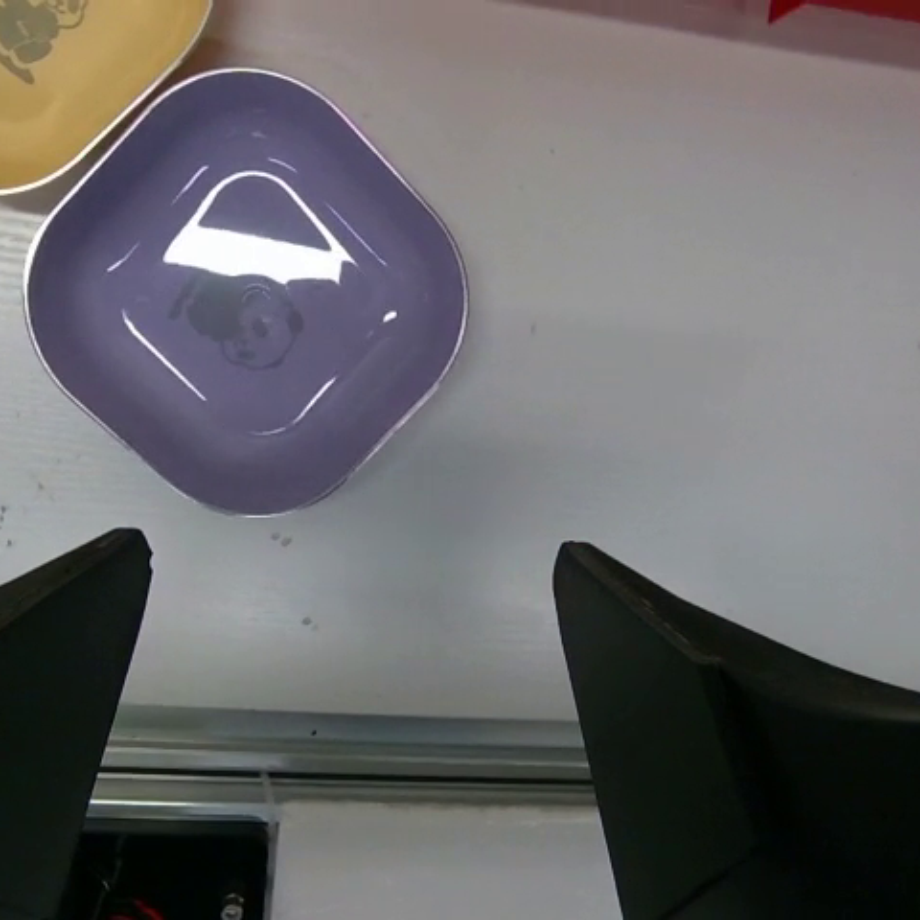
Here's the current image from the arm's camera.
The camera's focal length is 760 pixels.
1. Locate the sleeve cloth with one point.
I'd need a view that shows the sleeve cloth, and this one doesn't.
